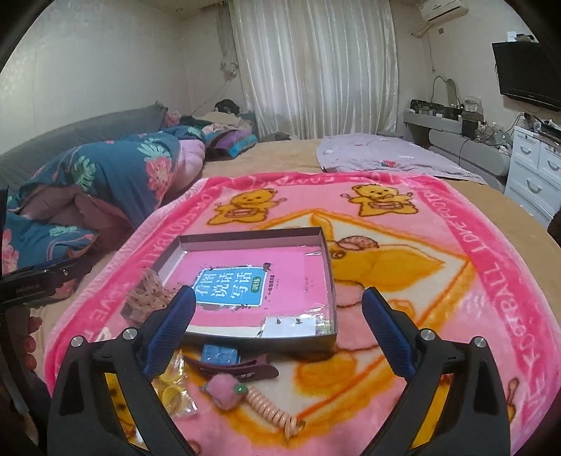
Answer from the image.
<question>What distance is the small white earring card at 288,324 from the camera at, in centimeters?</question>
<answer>24.8 centimeters.</answer>
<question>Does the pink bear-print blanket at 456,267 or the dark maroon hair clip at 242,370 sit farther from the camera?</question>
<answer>The pink bear-print blanket.</answer>
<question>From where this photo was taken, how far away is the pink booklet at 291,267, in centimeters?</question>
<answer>35.8 centimeters.</answer>
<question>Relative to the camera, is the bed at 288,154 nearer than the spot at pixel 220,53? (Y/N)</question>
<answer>Y.</answer>
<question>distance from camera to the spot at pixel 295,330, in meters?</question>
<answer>0.236 meters.</answer>
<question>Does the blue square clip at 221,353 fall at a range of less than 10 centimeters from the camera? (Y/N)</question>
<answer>N.</answer>
